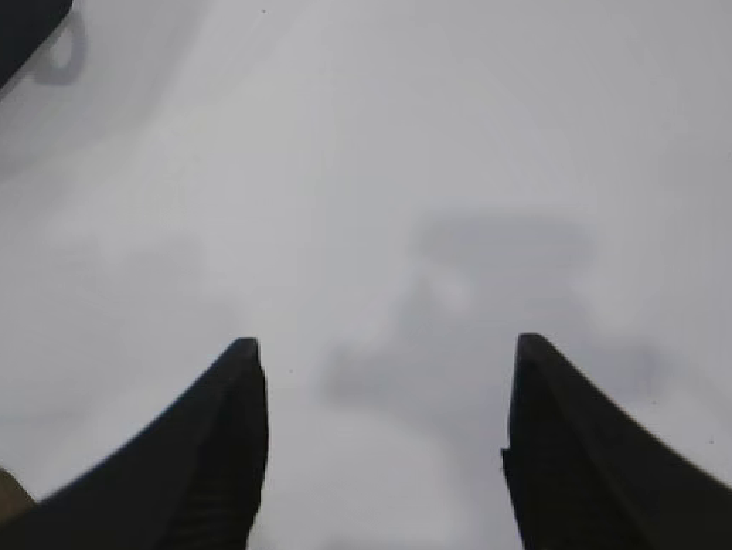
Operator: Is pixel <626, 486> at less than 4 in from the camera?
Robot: Yes
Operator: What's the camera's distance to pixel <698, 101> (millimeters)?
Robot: 487 mm
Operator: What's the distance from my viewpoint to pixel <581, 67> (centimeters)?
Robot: 50 cm
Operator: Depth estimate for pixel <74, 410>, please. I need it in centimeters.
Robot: 35 cm
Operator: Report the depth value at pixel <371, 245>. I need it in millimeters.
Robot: 410 mm
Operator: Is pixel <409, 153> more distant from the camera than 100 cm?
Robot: No
